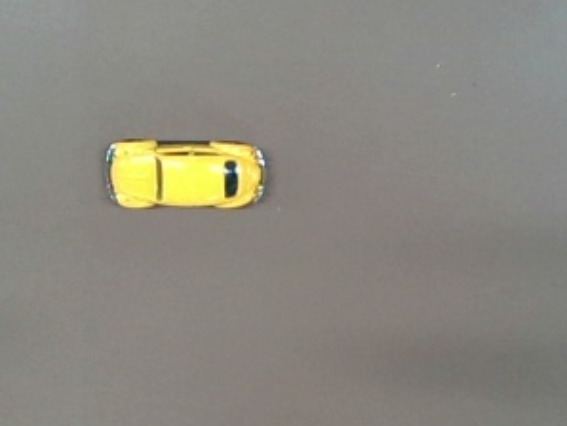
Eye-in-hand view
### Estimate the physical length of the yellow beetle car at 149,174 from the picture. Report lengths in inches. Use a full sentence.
The actual length of the yellow beetle car at 149,174 is close to 4.4 inches.

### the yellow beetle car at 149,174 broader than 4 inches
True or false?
false

